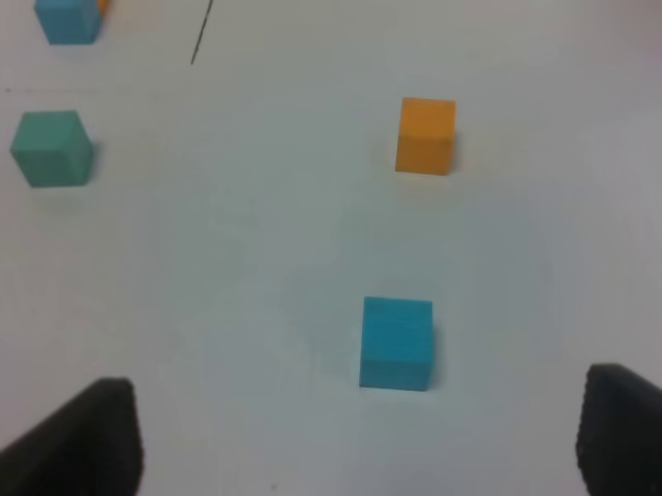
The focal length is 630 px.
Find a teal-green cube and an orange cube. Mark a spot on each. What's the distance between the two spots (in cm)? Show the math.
Teal-green cube: pixel (53, 148), depth ≈ 45.8 cm
Orange cube: pixel (426, 135), depth ≈ 46.2 cm
Offset in the image plane ≈ 27.0 cm
Depth offset = 46.2 - 45.8 = 0.4 cm
Total distance = √(offset in the image plane² + depth offset²) = √(27.0² + 0.4²) = 27.0 cm
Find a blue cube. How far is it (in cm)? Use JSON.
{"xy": [395, 343], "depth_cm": 36.1}
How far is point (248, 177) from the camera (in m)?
0.49
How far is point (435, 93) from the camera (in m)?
0.55
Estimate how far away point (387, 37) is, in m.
0.60
